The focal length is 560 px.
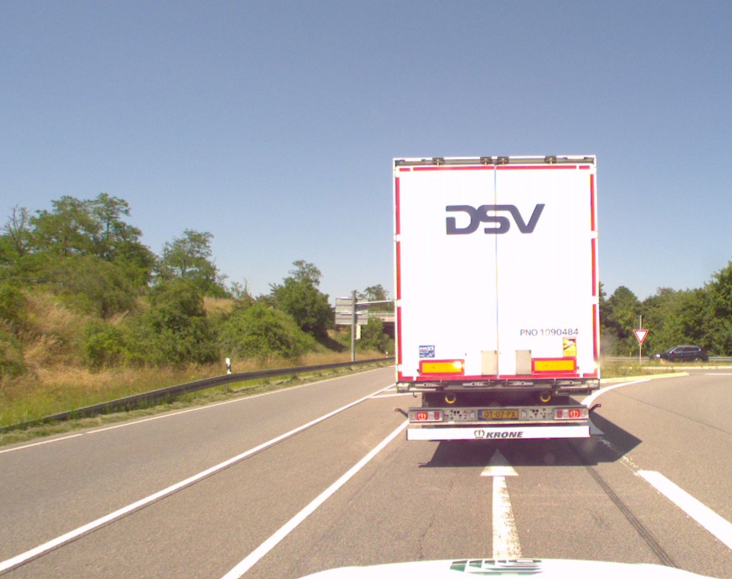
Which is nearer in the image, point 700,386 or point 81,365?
point 700,386

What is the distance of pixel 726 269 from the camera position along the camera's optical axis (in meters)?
48.3

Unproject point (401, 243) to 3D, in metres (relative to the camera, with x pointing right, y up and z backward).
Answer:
(0.51, 0.57, -7.31)

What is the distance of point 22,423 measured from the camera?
14463mm

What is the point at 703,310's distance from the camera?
4811 centimetres

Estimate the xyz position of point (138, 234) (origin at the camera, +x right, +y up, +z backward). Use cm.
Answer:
(-2454, 570, -7187)

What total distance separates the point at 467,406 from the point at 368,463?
2.80m

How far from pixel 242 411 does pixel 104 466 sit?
6.81 metres

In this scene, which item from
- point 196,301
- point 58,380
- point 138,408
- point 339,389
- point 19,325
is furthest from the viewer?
point 196,301

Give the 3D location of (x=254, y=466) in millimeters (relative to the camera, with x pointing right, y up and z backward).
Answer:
(-1406, -2355, -7820)

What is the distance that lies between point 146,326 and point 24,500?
24096 mm

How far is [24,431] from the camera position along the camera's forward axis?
1205 centimetres

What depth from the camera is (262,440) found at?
398 inches

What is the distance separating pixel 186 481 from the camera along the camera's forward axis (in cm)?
716

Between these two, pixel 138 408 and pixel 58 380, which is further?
pixel 58 380

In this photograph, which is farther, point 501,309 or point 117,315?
point 117,315

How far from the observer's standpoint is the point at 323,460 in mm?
7978

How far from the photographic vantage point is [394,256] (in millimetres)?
7225

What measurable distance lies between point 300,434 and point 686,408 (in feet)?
30.6

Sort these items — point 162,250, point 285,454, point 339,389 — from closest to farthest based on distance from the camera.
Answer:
1. point 285,454
2. point 339,389
3. point 162,250

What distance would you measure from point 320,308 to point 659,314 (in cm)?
4387

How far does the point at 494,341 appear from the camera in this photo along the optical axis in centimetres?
720

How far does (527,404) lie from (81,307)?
25665mm
